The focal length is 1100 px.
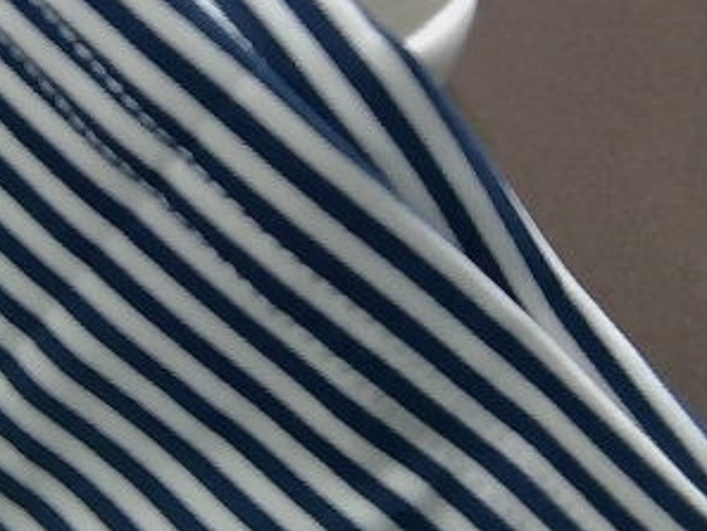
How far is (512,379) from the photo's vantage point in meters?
0.144

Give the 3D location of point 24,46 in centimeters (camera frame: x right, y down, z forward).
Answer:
(-4.1, -2.8, 13.5)

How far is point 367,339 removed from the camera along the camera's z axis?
142 mm

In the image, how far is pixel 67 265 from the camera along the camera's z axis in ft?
0.448

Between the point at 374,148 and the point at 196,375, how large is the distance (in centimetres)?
3.6

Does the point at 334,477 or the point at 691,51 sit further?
the point at 691,51

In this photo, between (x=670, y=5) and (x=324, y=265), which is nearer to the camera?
(x=324, y=265)

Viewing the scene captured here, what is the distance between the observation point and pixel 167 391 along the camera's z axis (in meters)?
0.140

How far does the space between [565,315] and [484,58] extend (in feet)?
0.126

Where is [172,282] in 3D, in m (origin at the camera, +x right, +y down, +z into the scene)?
(-0.023, 0.002, 0.137)

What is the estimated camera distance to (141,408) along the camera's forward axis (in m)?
0.140

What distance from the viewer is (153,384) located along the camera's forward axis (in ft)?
0.457

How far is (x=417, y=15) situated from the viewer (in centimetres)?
14.3

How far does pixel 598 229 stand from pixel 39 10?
0.082m

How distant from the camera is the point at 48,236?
0.136 metres

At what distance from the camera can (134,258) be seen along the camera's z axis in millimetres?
137

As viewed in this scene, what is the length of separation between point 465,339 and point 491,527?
0.025 metres

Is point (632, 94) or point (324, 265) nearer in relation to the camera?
point (324, 265)

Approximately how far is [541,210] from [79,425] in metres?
0.070

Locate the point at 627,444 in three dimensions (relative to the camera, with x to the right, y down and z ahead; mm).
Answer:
(34, 23, 146)
